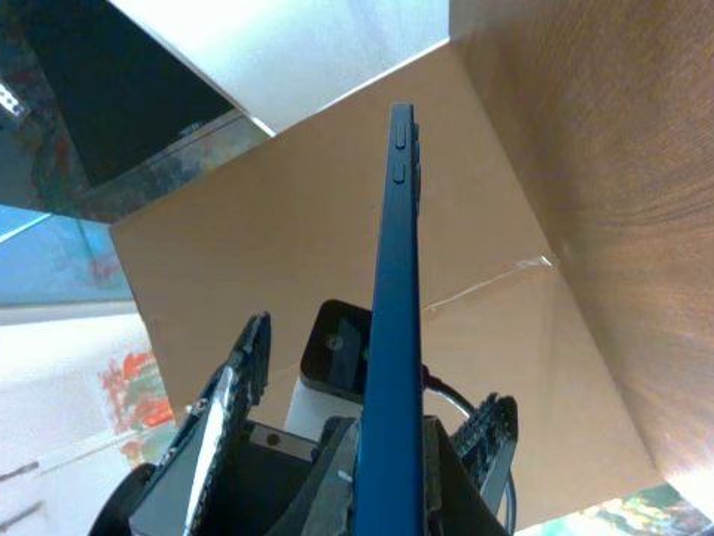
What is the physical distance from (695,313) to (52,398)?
3.02 m

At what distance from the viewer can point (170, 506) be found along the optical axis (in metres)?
0.16

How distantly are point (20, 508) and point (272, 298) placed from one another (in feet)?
7.96

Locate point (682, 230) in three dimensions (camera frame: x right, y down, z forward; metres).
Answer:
(0.252, -0.029, 0.361)

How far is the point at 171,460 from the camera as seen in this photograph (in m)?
0.15

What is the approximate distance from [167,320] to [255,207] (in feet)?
0.94

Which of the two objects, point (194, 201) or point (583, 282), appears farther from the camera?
point (194, 201)

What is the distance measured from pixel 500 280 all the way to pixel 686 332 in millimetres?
381

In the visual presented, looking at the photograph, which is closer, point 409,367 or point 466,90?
point 409,367

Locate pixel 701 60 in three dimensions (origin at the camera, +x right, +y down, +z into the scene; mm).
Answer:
(196, -118, 264)

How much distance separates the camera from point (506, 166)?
2.655ft

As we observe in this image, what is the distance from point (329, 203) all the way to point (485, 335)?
0.36 m

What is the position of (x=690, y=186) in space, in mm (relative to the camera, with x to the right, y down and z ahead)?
(235, -57, 326)

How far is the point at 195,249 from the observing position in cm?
95.9

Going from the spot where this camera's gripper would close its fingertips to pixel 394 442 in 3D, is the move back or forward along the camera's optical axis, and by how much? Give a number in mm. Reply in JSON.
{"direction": "back", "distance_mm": 23}

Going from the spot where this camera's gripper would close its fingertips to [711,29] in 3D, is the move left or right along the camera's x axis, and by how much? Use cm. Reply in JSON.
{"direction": "right", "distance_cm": 18.6}

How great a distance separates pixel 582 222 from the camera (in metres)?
0.58

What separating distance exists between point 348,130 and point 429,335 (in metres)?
0.40

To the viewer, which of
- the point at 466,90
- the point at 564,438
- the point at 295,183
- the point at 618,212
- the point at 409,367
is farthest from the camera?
the point at 295,183

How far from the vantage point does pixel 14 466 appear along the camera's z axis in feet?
7.92

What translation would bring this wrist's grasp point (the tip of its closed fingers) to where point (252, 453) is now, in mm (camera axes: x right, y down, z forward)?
(-48, 43, 109)

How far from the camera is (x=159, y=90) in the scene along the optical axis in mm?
1055

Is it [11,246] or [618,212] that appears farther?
[11,246]

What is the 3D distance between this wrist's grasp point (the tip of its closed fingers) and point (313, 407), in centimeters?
14.1

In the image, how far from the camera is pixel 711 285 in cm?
35.3

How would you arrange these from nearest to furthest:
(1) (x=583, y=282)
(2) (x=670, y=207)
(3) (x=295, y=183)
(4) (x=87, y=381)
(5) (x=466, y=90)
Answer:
(2) (x=670, y=207) < (1) (x=583, y=282) < (5) (x=466, y=90) < (3) (x=295, y=183) < (4) (x=87, y=381)

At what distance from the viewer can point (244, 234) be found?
93.1 centimetres
